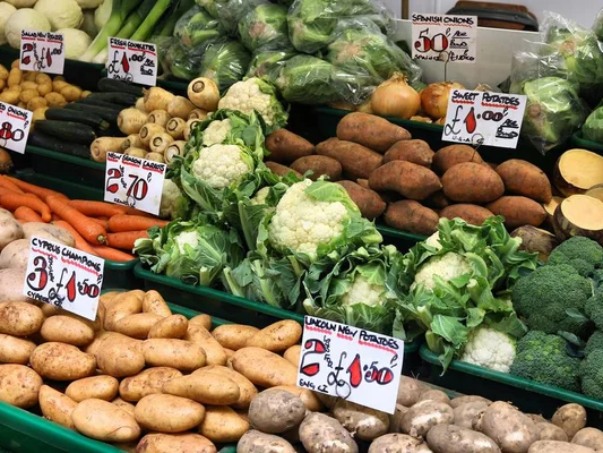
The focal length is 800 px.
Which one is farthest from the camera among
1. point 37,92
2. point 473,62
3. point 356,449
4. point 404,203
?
point 37,92

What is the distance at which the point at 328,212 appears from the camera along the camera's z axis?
2534mm

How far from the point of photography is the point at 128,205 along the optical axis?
313 centimetres

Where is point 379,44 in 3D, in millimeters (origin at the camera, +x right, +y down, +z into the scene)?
(343, -799, 3507)

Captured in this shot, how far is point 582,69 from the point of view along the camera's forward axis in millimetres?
3156

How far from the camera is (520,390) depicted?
211cm

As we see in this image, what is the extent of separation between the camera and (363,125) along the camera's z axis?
10.2 feet

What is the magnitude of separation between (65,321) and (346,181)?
1161 millimetres

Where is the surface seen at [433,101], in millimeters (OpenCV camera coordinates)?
(555, -524, 3340)

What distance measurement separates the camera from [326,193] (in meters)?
2.58

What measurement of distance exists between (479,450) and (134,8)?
340cm

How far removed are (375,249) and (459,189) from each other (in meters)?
0.53

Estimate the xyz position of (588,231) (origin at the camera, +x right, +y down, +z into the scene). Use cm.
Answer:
(94, 2, 259)

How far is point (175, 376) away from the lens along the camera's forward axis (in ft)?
6.73

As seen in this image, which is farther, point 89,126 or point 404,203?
point 89,126

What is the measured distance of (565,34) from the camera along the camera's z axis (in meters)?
3.24

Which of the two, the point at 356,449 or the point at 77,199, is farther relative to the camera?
the point at 77,199

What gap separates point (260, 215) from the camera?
2.68 m

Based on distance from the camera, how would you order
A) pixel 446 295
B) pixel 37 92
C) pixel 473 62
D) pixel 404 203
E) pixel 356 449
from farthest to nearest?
pixel 37 92 > pixel 473 62 > pixel 404 203 > pixel 446 295 > pixel 356 449

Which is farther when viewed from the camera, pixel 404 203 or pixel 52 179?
pixel 52 179

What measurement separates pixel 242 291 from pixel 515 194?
3.47 feet

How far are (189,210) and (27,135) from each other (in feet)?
3.44

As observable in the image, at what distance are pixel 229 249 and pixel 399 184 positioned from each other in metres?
0.65
